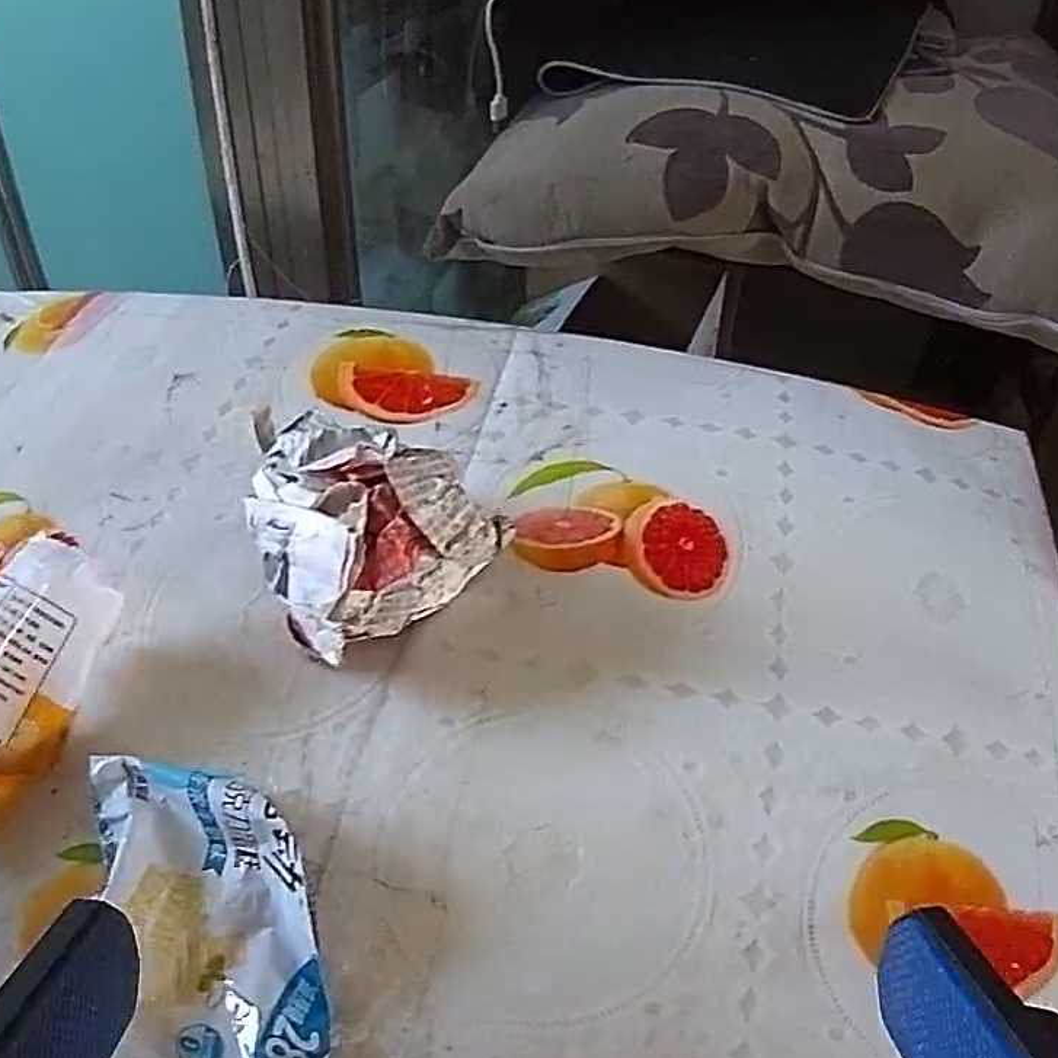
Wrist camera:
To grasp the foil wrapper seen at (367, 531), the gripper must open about 0.060 meters.
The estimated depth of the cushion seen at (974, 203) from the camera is 0.464 meters.
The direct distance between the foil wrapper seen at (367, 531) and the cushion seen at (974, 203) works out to 0.481 meters.
